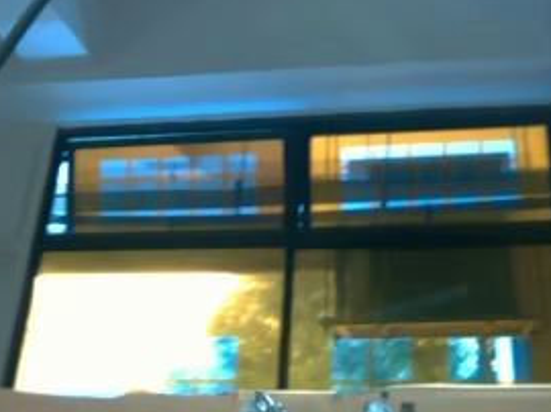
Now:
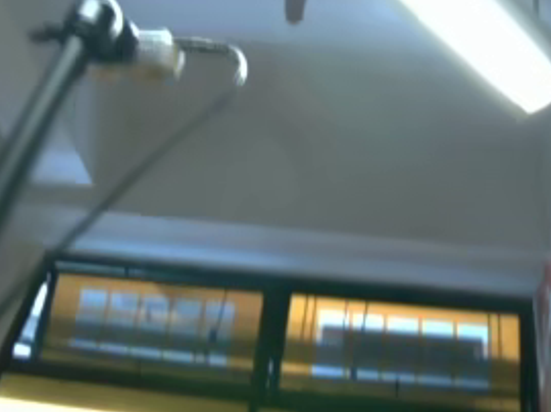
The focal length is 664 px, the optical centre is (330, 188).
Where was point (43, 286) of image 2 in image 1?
[63, 164]
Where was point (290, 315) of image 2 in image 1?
[313, 156]
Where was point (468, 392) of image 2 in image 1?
[499, 206]
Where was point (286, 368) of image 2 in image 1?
[316, 207]
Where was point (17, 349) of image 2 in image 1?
[51, 228]
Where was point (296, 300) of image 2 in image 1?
[317, 141]
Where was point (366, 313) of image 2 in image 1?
[388, 143]
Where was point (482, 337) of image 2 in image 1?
[509, 151]
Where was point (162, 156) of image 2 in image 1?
[151, 10]
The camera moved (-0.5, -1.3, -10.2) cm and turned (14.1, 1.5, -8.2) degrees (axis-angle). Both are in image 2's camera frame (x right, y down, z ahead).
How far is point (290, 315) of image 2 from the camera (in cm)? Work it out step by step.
In image 1: (313, 156)
Lens distortion: small
Without the rotation = (313, 156) rotated by (-14.1, -1.5, 8.2) degrees = (288, 317)
Shift in x = 288 - 290 = -2 px, too small to triangulate
Estimated depth: about 313.3 cm
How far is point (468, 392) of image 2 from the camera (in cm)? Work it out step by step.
In image 1: (499, 206)
Lens distortion: small
Without the rotation = (499, 206) rotated by (-14.1, -1.5, 8.2) degrees = (471, 397)
Shift in y = 397 - 392 = 5 px, too small to triangulate
Estimated depth: about 286.6 cm
